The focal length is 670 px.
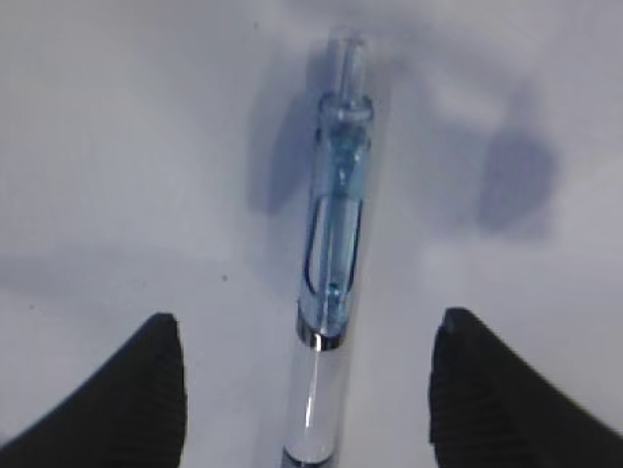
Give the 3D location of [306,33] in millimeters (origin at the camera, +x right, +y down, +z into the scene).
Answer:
(-1, -40, 130)

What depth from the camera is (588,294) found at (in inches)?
5.70

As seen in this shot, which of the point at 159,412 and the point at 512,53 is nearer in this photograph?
the point at 159,412

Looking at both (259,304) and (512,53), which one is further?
(259,304)

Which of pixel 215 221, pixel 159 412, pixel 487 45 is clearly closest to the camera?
pixel 159 412

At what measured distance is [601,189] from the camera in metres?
0.14

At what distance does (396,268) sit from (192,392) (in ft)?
0.20

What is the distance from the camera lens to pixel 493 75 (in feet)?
0.42

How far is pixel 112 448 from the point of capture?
0.268 feet

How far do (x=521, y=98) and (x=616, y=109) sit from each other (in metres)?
0.02

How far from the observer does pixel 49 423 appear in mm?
83

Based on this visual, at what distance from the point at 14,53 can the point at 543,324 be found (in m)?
0.13

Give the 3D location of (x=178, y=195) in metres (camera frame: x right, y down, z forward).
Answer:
(-0.029, -0.009, 0.146)

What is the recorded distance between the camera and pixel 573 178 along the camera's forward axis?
0.444 ft

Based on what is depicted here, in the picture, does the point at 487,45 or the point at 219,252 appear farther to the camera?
the point at 219,252

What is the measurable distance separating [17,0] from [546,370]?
13.8cm

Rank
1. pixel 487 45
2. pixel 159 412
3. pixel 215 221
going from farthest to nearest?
pixel 215 221 → pixel 487 45 → pixel 159 412

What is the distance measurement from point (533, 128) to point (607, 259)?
0.03m

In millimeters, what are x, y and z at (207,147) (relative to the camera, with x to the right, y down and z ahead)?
(-22, -18, 141)

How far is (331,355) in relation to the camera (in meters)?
0.15

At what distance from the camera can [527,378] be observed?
94mm

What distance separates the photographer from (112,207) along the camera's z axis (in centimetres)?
14.9

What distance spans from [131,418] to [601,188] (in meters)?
0.10
